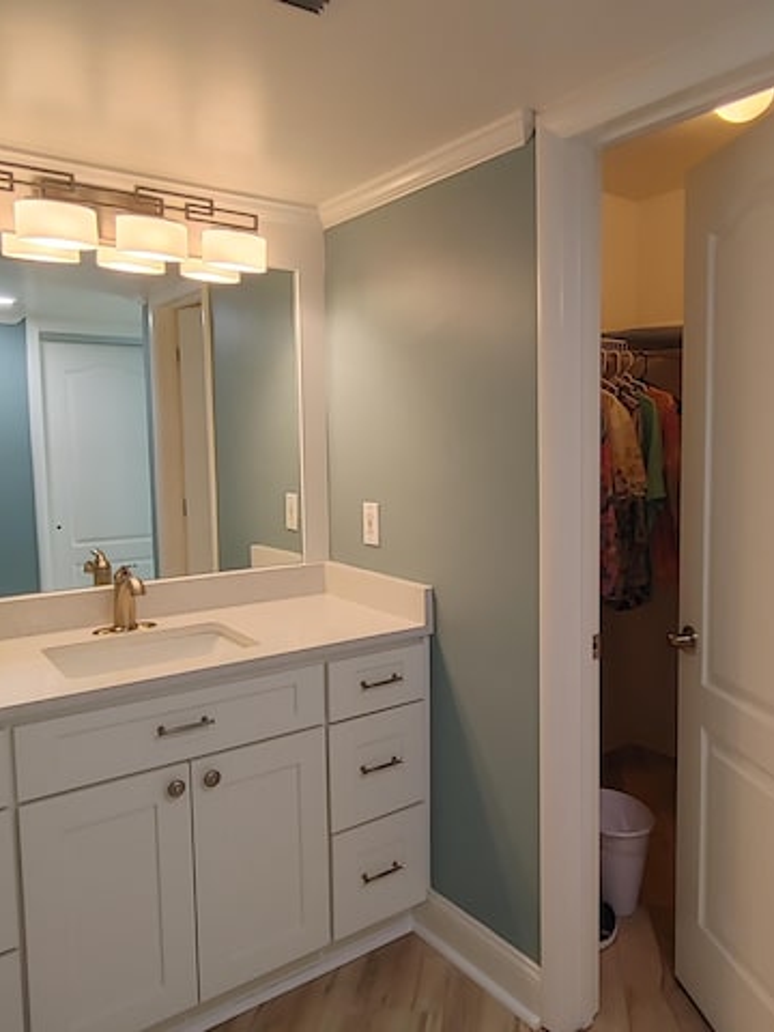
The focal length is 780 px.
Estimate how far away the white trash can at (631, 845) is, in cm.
226.8
